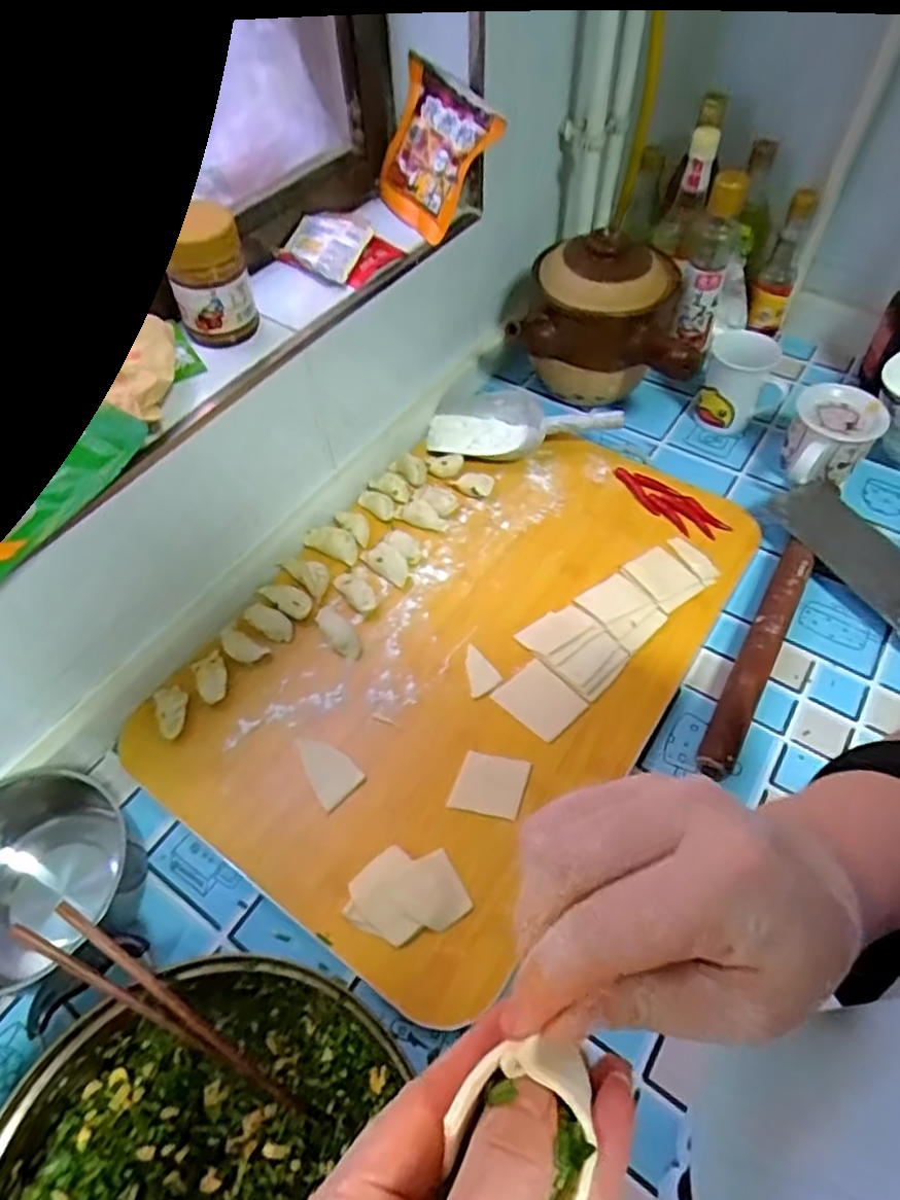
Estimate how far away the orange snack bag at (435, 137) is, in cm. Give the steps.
Opposite edges: (462, 85), (389, 210)
Actual size ≈ 14.5 cm
Size in pixels = √((462 − 389)² + (210 − 85)²) = 145 px
Focal length ≈ 670 px
Distance = focal length × actual size / size in pixels = 670 × 14.5 / 145 = 67.0 cm
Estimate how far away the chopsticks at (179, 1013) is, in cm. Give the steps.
Opposite edges: (12, 924), (299, 1104)
Actual size ≈ 21.4 cm
Size in pixels = √((299 − 12)² + (1104 − 924)²) = 339 px
Distance = focal length × actual size / size in pixels = 670 × 21.4 / 339 = 42.3 cm
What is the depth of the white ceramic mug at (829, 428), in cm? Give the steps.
Opposite edges: (787, 431), (886, 431)
Actual size ≈ 11.0 cm
Size in pixels = 886 − 787 = 99 px
Distance = focal length × actual size / size in pixels = 670 × 11.0 / 99 = 74.4 cm
